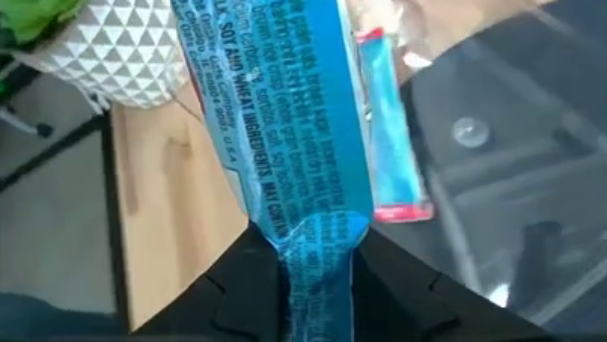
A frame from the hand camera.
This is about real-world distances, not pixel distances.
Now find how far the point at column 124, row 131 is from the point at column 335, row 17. About 0.444 metres.
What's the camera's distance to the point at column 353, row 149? About 0.087 metres.
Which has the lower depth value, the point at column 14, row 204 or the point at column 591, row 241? The point at column 591, row 241.
